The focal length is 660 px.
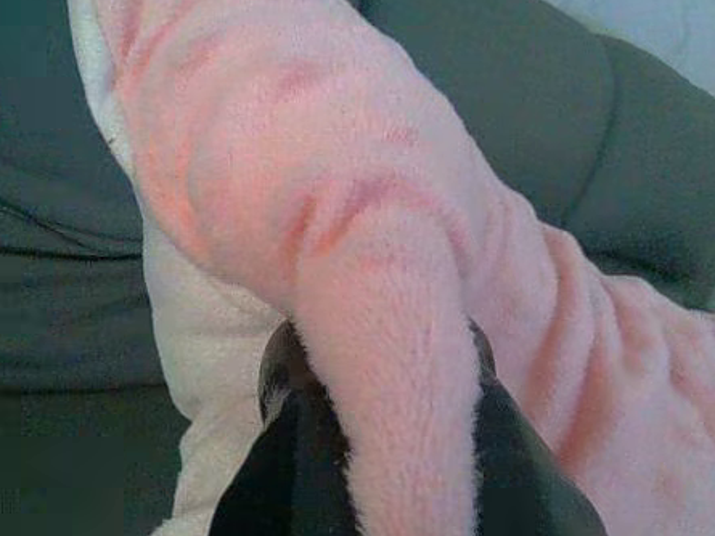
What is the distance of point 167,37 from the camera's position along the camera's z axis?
4.74 inches

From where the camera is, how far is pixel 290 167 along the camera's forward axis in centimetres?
8.0

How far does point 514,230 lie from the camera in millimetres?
131

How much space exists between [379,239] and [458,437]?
0.069 feet

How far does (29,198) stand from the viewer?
52.6 cm

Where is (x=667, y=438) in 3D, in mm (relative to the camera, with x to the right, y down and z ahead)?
(62, 34, 130)

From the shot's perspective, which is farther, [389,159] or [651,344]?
[651,344]

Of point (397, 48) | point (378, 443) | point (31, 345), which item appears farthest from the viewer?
point (31, 345)

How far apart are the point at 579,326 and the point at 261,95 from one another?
8.1 centimetres

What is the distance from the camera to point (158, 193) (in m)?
0.110

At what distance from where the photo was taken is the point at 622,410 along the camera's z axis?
0.128 metres

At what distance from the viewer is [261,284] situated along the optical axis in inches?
3.37

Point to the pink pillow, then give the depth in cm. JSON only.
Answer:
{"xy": [410, 406], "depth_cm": 6.1}

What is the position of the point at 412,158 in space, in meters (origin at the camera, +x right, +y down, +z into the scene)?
(0.007, -0.013, 0.081)

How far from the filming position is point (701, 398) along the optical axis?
14.8 centimetres

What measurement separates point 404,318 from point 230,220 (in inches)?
1.35

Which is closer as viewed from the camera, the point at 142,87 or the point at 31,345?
the point at 142,87

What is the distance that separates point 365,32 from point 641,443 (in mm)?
92
